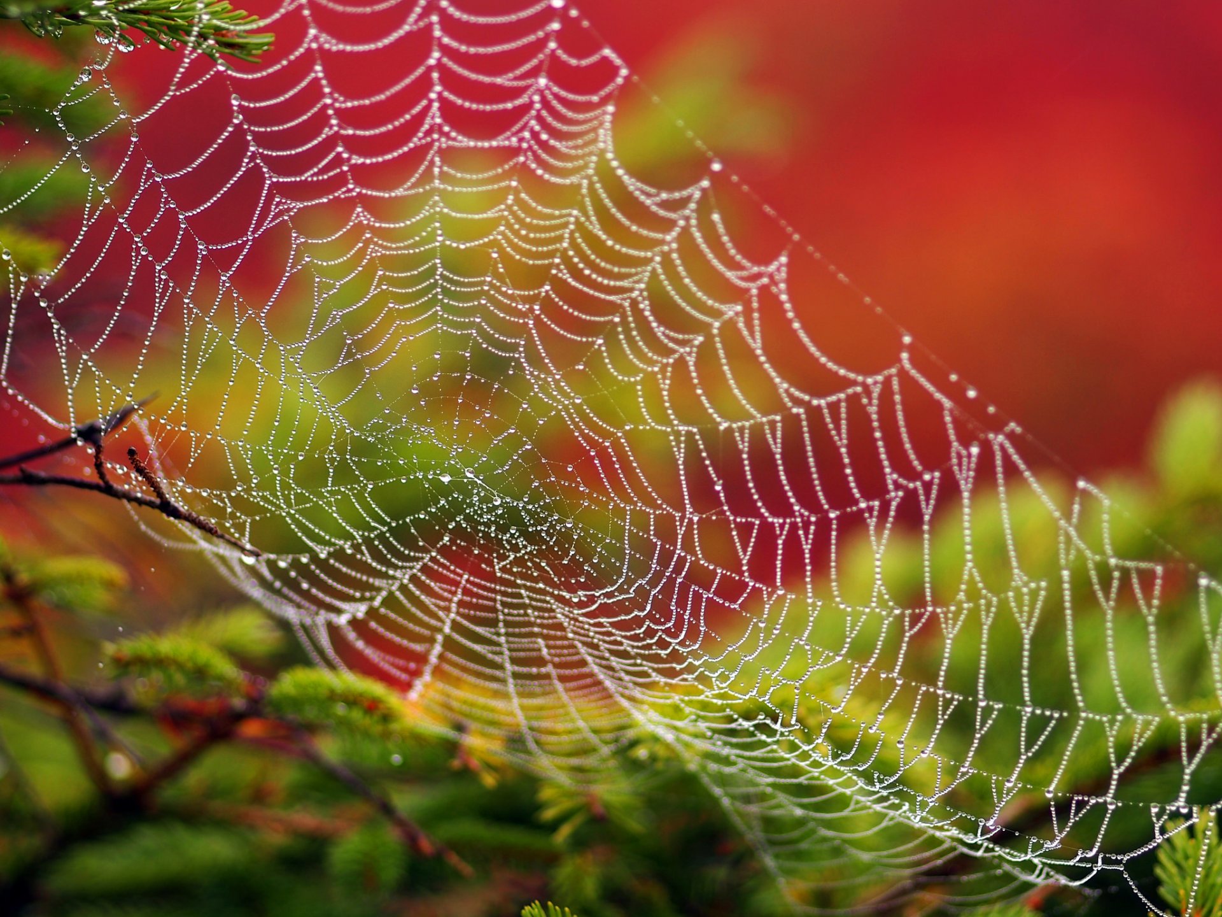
Input: For this image, determine the depth of the bare twig at column 379, row 803. In centimeters, please. Answer in a sentence.
Output: By my estimate, the bare twig at column 379, row 803 is 32 cm from the camera.
